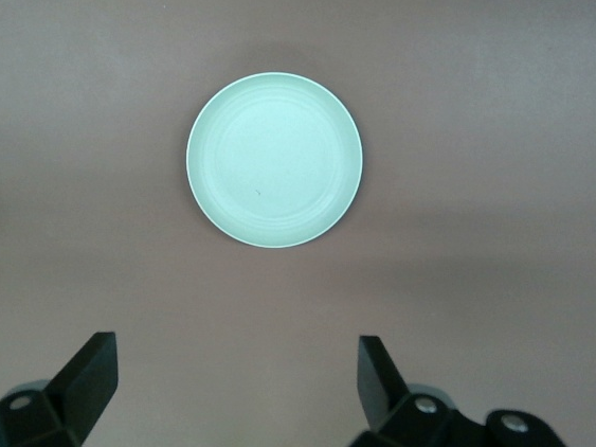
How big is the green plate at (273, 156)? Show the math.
Physical span: about 22.8 cm
Edge pixels: (274, 72), (274, 247)
Span in the image = 247 - 72 = 175 px
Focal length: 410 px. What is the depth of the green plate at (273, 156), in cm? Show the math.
Depth = focal length * physical span / span in the image = 410 * 22.8 / 175 = 53.4 cm
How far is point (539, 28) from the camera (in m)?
0.508
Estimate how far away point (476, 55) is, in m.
0.516
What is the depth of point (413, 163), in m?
0.542
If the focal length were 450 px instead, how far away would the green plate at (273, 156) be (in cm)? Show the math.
Depth = focal length * physical span / span in the image = 450 * 22.8 / 175 = 58.6 cm
